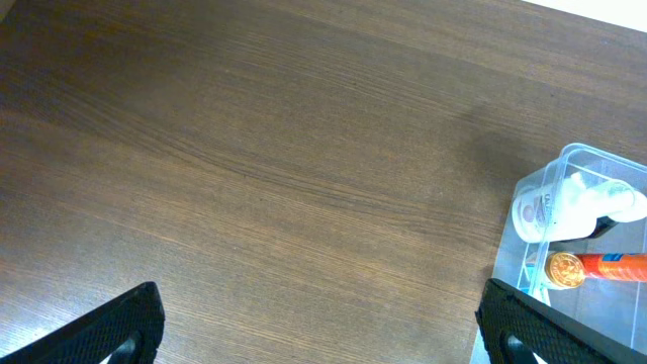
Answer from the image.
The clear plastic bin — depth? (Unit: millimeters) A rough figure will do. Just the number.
341
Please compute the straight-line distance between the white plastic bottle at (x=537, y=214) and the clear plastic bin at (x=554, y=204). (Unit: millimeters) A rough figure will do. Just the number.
40
